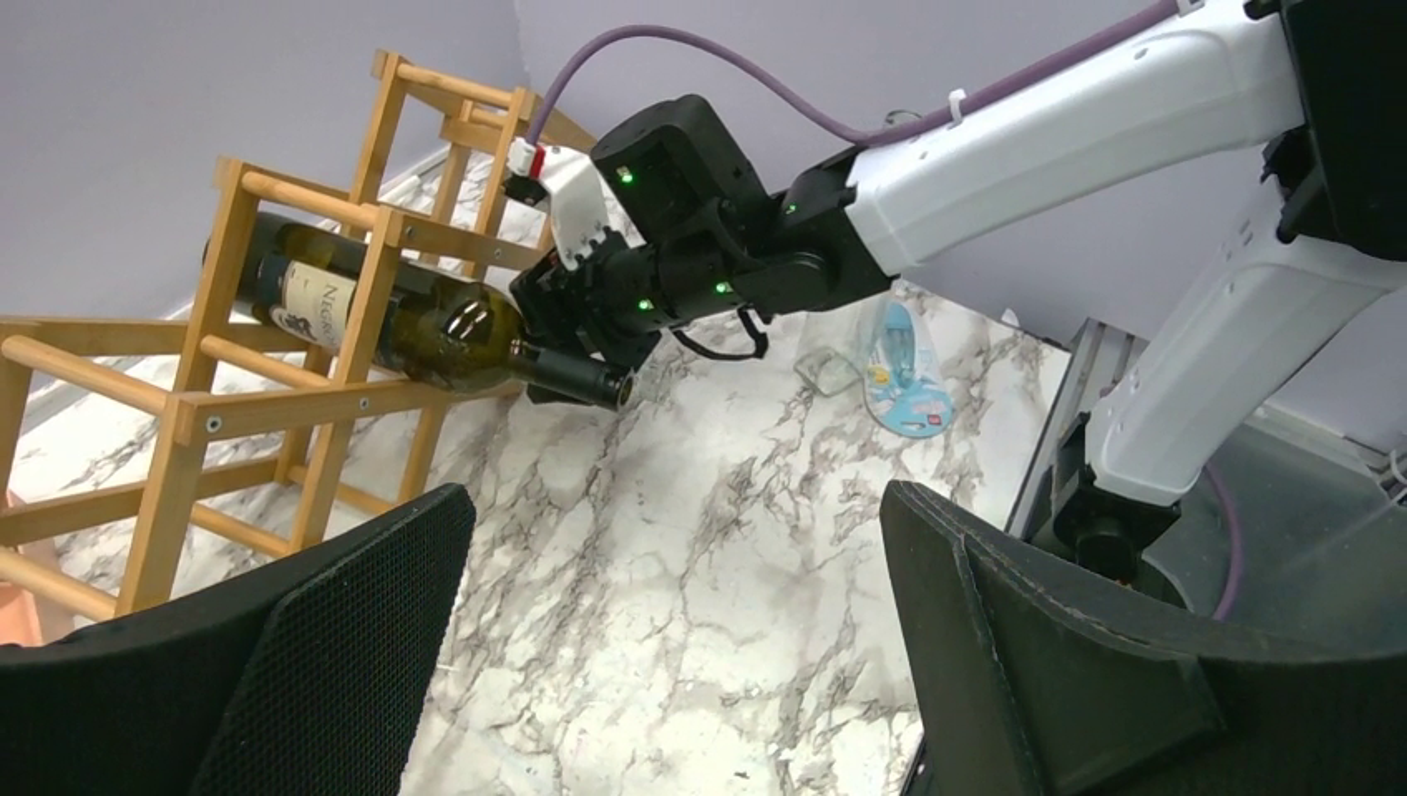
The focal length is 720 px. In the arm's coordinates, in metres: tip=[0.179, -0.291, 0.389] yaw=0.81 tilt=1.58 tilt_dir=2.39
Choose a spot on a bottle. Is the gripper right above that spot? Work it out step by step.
Bottle: pixel (452, 340)
Where the gripper would land: below the image
Error right in the image: about -0.135 m
Error up in the image: about 0.239 m
Image right, in the arm's axes = (cos(yaw), sin(yaw)) = (cos(0.81), sin(0.81)) = (0.689, 0.724)
Image up, in the arm's axes = (-sin(yaw), cos(yaw)) = (-0.724, 0.689)
Move = error right * image right + error up * image up = -0.135 * (0.689, 0.724) + 0.239 * (-0.724, 0.689) = (-0.266, 0.067) m
New position = tip + move = (0.179, -0.291) + (-0.266, 0.067) = (-0.087, -0.224) m
Length of the move = sqrt((-0.266)^2 + 0.067^2) = 0.274 m
Lined up (within 0.02 m)? 0.274 >= 0.02, so no
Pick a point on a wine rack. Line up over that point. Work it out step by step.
Wine rack: pixel (50, 347)
Where the gripper would land: below the image
Error right in the image: about -0.292 m
Error up in the image: about 0.158 m
Image right, in the arm's axes = (cos(yaw), sin(yaw)) = (cos(0.81), sin(0.81)) = (0.689, 0.724)
Image up, in the arm's axes = (-sin(yaw), cos(yaw)) = (-0.724, 0.689)
Move = error right * image right + error up * image up = -0.292 * (0.689, 0.724) + 0.158 * (-0.724, 0.689) = (-0.316, -0.103) m
New position = tip + move = (0.179, -0.291) + (-0.316, -0.103) = (-0.137, -0.394) m
Length of the move = sqrt((-0.316)^2 + (-0.103)^2) = 0.332 m
Lined up before the move (within 0.02 m)? 0.332 >= 0.02, so no
